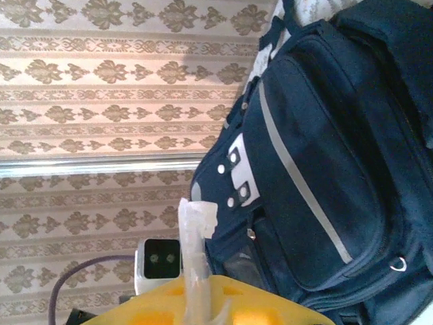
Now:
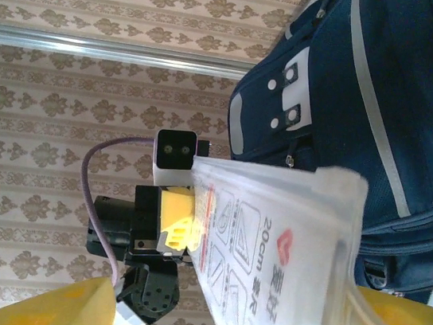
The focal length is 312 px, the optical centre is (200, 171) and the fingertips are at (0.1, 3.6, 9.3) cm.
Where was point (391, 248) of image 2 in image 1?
[352, 295]
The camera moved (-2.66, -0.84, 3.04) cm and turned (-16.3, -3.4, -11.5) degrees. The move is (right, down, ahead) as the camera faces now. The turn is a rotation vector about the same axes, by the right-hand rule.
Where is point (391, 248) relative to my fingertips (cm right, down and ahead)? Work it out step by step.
In image 1: (352, 295)
Lens distortion: small
Corrected for the turn = (352, 295) rotated by (16.3, 3.4, 11.5) degrees = (344, 230)
Shift in x = 344 - 391 = -47 px
Pixels from centre = 344 - 200 = 144 px
Depth = (focal length * move right - pixels from centre * move ahead) / shift = (312 * (-2.66) - 144 * 3.04) / (-47) = (-829.92 - 437.76) / (-47) = -1267.68 / (-47) = 27.0 cm
Right of the camera: about 16.7 cm
Down from the camera: about 6.8 cm
Offset = (right, down, depth) - fingertips = (16.7, 6.8, 27.0) - (0.1, 3.6, 9.3) = (16.6, 3.2, 17.7) cm
Would closing now pinch that exact spot? no
